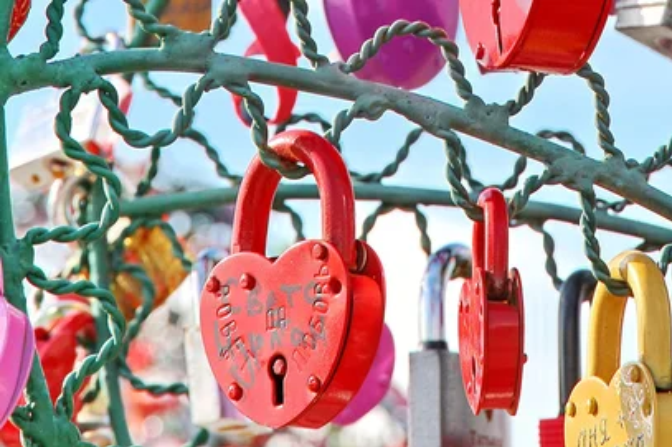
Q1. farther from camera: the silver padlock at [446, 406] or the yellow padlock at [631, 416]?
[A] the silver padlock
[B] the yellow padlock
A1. [A]

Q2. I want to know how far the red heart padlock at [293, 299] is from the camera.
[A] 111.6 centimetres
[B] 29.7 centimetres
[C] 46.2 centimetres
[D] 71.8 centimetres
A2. [A]

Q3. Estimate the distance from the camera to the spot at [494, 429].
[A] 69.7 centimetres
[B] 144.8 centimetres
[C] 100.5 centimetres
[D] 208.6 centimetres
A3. [B]

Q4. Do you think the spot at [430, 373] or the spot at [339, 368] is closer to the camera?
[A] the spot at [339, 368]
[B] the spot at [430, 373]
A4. [A]

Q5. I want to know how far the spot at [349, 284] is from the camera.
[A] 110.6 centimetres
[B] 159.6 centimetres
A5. [A]

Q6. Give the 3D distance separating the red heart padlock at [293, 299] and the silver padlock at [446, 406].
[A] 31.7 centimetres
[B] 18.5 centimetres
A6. [A]

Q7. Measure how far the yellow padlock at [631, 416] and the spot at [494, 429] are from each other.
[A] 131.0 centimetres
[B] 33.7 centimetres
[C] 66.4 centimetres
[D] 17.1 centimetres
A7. [B]

